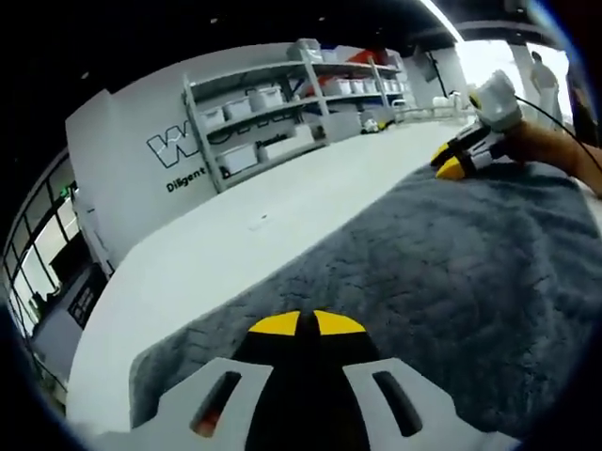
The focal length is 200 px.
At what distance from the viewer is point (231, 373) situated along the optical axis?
2.45 inches

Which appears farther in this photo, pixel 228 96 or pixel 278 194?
pixel 228 96

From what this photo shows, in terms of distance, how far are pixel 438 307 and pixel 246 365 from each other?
0.11 m

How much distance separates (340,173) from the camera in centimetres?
43.6

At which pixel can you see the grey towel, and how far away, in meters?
(451, 272), 0.106 meters

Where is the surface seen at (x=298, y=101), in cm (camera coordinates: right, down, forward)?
(-7.7, -146.5, 205.6)

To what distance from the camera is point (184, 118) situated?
6.170 ft

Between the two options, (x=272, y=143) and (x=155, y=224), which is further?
(x=272, y=143)

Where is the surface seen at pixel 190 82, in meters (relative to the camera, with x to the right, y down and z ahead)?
(-1.489, -1.856, 1.769)

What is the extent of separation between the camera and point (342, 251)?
16.9cm

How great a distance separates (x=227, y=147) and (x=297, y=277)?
2.56 meters

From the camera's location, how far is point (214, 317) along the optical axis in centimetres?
13.6

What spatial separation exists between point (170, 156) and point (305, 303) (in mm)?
2547

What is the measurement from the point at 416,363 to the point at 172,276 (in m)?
0.32

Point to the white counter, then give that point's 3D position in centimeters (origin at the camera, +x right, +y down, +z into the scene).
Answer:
(226, 244), at (-12.4, 3.1, 29.5)

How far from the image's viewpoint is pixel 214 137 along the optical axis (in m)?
2.15

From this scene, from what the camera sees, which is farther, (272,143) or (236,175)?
(272,143)

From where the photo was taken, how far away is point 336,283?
5.47 inches

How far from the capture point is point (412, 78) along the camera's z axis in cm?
376.3
